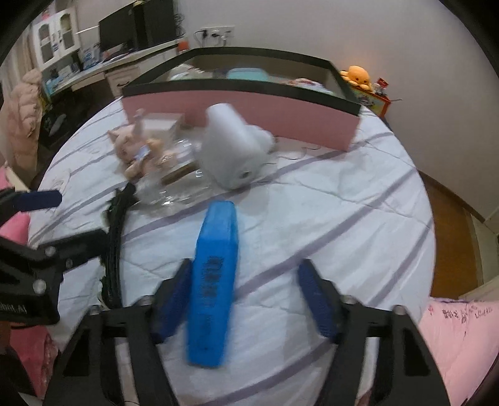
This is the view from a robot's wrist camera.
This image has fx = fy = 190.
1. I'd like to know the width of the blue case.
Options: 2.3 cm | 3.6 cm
2.3 cm
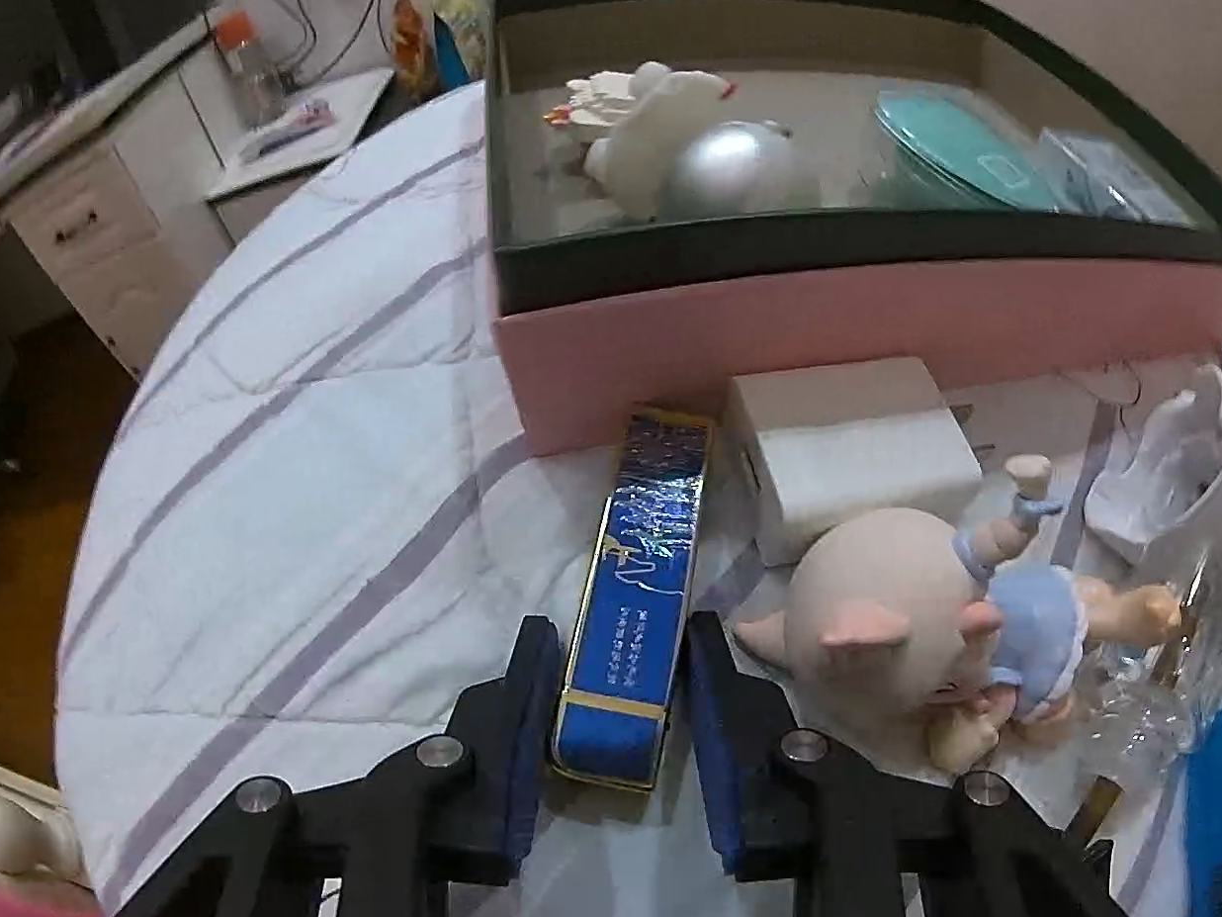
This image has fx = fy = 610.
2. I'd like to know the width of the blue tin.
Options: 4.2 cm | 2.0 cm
2.0 cm
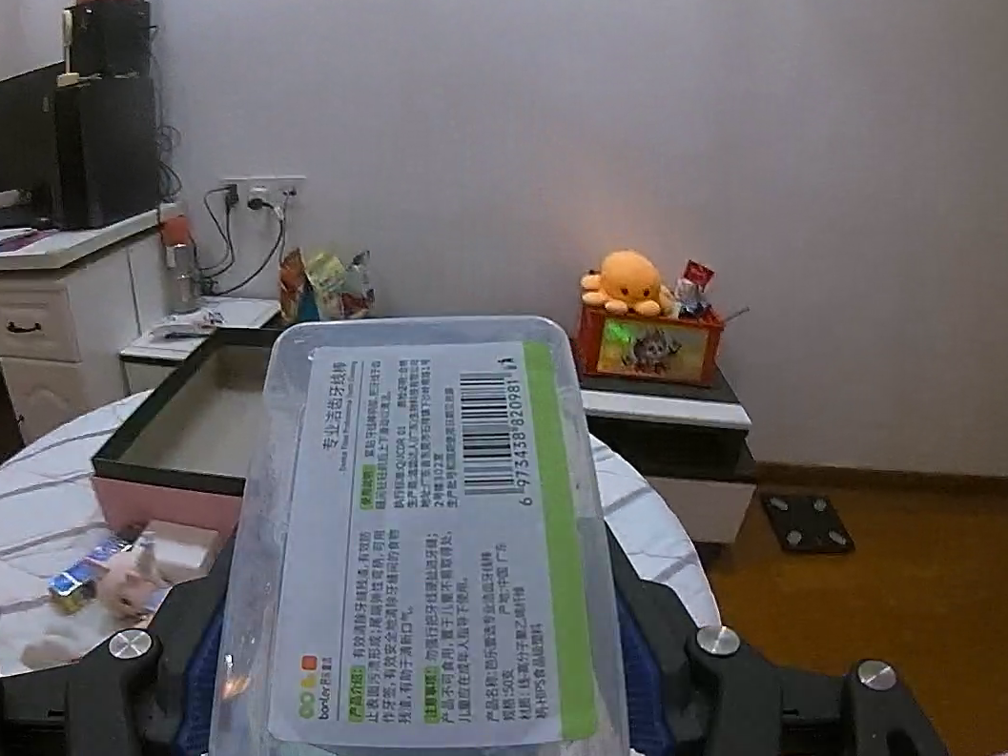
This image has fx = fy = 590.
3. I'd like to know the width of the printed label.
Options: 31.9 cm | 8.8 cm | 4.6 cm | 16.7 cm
4.6 cm
